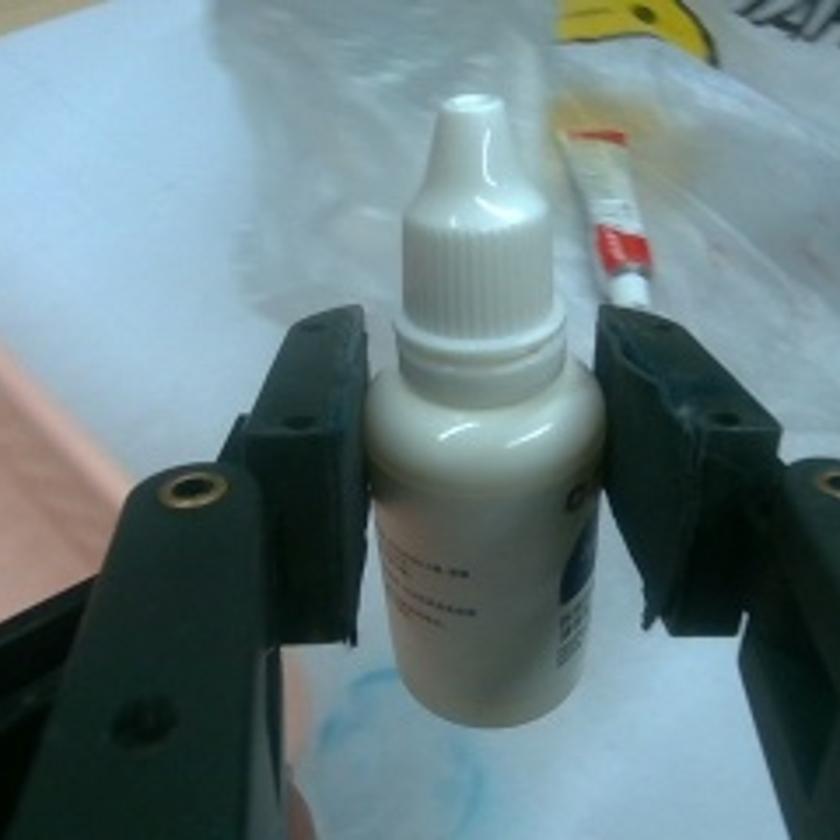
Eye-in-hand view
What's the dropper bottle at pixel (481, 460)'s width?
1: 0.031 m
2: 0.050 m
3: 0.079 m
1
